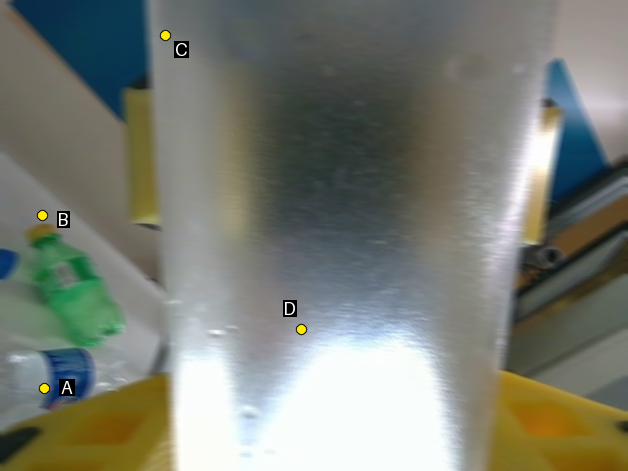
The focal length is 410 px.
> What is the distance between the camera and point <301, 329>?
6.1 centimeters
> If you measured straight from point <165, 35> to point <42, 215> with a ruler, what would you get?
61.5 centimeters
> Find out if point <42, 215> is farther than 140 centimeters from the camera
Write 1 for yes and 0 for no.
0
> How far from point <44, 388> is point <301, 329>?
41.7 centimeters
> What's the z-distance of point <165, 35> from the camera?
5.5 centimeters
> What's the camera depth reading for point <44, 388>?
37.3 centimeters
